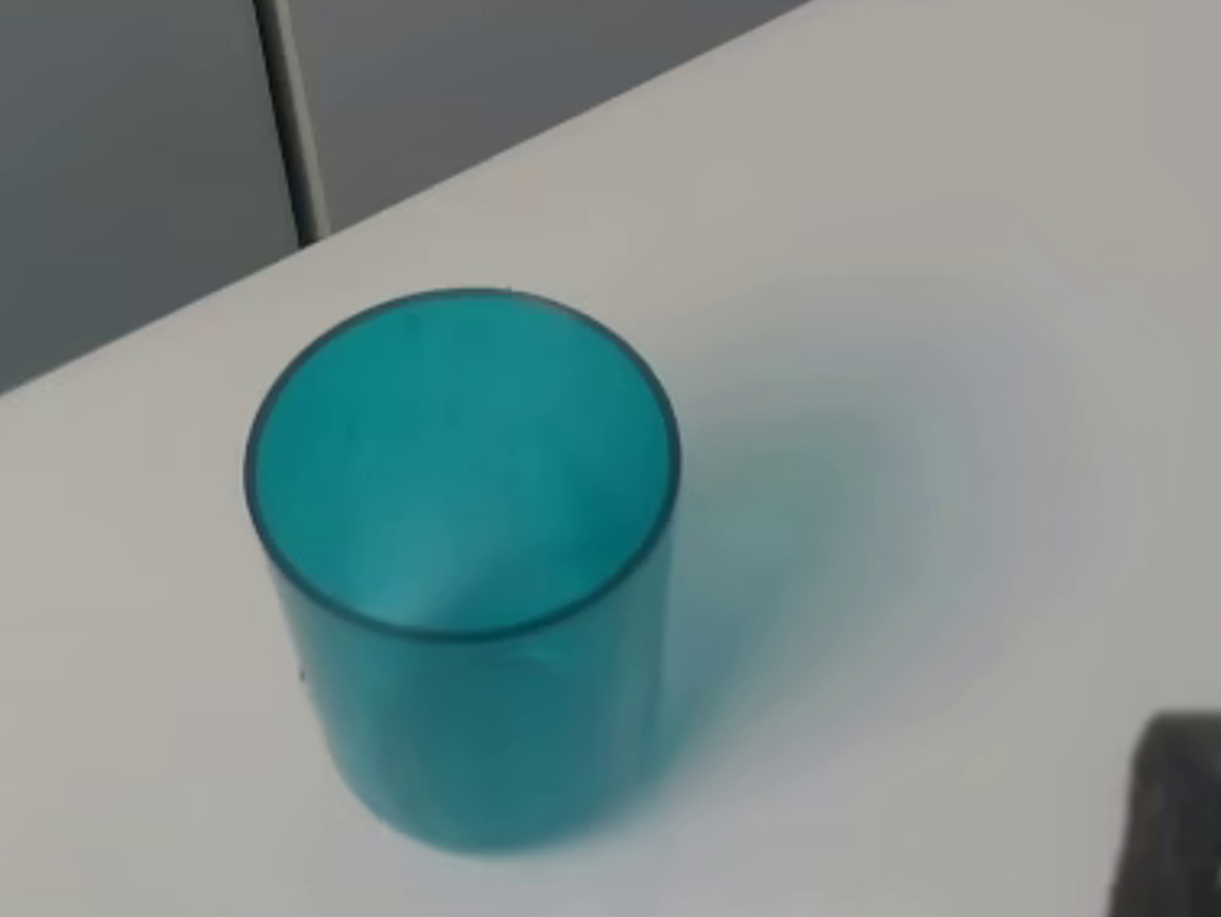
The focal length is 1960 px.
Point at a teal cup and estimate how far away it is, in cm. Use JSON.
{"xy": [464, 452], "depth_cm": 36.5}
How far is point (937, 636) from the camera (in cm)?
37.9
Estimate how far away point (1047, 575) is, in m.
0.39
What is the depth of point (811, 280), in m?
0.44
